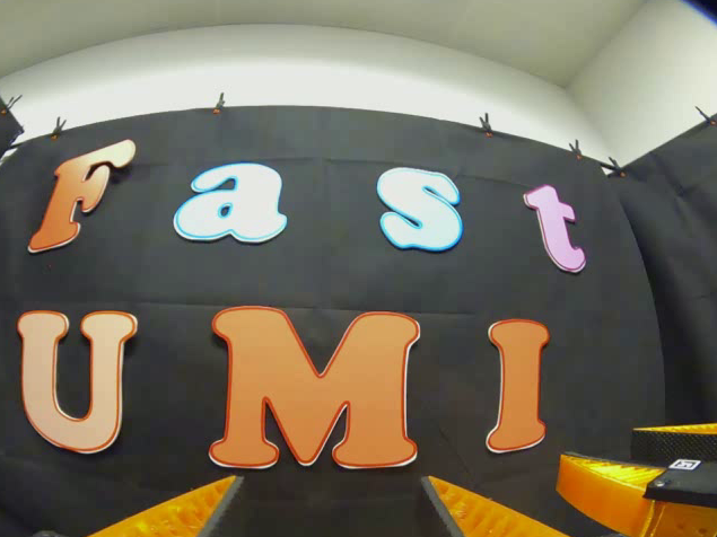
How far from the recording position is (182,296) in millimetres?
588

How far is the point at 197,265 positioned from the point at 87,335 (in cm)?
25.5

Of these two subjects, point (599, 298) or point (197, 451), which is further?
point (599, 298)

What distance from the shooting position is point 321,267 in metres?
0.67

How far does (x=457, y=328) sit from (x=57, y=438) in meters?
0.78

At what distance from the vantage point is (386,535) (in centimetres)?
47.2

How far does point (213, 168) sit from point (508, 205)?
2.183 feet

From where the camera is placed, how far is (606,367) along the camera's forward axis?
614mm

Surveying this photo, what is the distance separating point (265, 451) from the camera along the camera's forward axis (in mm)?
482

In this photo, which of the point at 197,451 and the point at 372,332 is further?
the point at 372,332

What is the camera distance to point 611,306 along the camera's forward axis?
27.02 inches

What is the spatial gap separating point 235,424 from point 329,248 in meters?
0.40

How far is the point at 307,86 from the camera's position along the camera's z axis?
1.01m

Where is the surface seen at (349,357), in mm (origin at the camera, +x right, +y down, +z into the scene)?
(-14, 169, 592)

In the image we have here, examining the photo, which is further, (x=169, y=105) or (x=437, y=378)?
(x=169, y=105)

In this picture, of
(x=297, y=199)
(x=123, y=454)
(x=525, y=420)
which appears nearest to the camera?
(x=123, y=454)

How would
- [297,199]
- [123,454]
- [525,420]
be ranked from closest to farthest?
[123,454] → [525,420] → [297,199]

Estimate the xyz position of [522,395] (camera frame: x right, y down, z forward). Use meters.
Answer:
(0.311, 0.253, 0.584)

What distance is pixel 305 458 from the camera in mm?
490

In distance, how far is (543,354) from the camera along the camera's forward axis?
24.61 inches

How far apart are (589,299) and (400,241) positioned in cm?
45.5

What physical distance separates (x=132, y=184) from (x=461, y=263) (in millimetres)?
734

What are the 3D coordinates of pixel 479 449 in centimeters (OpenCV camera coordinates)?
(23.1, 36.4, 55.7)
